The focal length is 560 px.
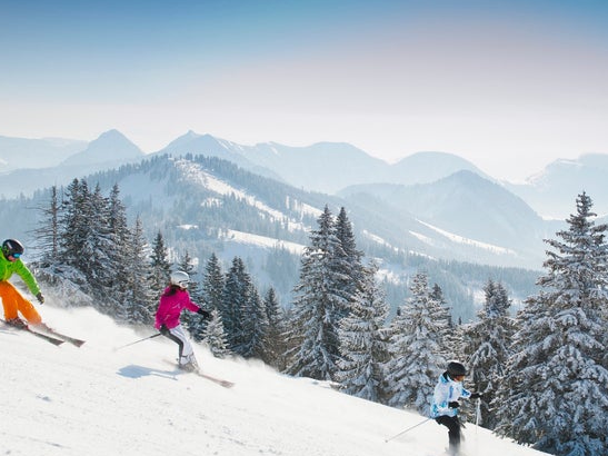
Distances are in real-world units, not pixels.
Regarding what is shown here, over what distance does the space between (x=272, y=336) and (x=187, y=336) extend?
41.0 meters

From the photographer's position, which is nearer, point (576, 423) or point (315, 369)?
point (576, 423)

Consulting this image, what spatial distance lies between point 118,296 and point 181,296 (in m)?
28.2

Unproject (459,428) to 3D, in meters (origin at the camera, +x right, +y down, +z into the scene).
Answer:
(3.08, 4.00, 10.57)

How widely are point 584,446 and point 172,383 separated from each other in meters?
18.4

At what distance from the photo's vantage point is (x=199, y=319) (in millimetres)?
50877

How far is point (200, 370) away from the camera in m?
13.2

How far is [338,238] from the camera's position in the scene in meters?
38.8

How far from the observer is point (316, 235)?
38512mm

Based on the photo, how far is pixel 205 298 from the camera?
5580cm

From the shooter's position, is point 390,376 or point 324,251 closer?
point 390,376

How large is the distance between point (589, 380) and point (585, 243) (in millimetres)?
6498

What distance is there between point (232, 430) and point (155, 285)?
44838mm

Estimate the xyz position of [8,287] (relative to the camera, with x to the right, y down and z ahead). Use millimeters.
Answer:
(-6309, 1359, 13432)

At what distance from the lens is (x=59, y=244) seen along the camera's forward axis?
39.0m

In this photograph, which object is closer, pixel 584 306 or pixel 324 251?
pixel 584 306

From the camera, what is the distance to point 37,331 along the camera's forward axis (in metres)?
12.9

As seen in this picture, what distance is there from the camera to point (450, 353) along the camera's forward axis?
113ft

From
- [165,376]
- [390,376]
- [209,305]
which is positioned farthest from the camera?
[209,305]

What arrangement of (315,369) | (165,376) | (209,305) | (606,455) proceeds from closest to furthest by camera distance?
(165,376) → (606,455) → (315,369) → (209,305)

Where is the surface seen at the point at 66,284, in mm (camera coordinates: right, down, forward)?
(-13464, 3394, 35120)

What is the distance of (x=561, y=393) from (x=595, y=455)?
291 cm

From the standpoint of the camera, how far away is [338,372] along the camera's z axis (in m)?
34.3
